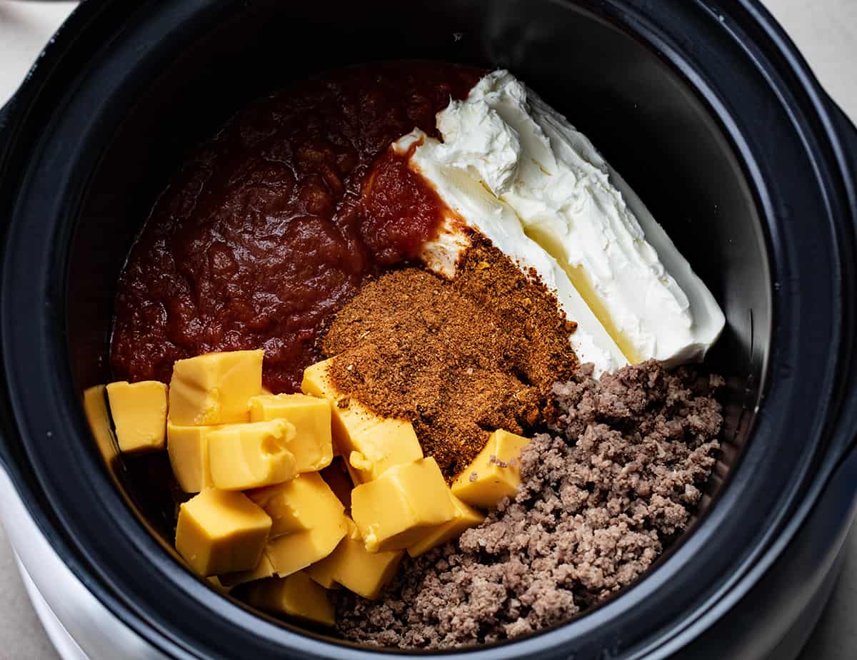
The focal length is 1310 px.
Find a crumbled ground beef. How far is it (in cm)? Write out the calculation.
Location: (562, 515)
Endpoints: (381, 646), (720, 385)
Span in the image = sqrt((720 - 381)**2 + (646 - 385)**2) = 428 px
Physical span ~ 13.5 cm
Distance from the camera = focal length * physical span / span in the image = 1310 * 13.5 / 428 = 41.3 cm
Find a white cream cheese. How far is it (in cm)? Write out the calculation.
Location: (573, 220)
Endpoints: (451, 102), (703, 351)
Span in the image = sqrt((703 - 451)**2 + (351 - 102)**2) = 354 px
Physical span ~ 12.3 cm
Distance from the camera = focal length * physical span / span in the image = 1310 * 12.3 / 354 = 45.5 cm
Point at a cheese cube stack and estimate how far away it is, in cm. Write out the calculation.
Location: (291, 488)
Endpoints: (116, 427), (479, 522)
Span in the image = sqrt((479 - 116)**2 + (522 - 427)**2) = 375 px
Physical span ~ 11.8 cm
Distance from the camera = focal length * physical span / span in the image = 1310 * 11.8 / 375 = 41.2 cm
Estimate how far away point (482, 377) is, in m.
0.44
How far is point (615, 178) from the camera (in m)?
0.47
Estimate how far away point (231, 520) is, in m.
0.39
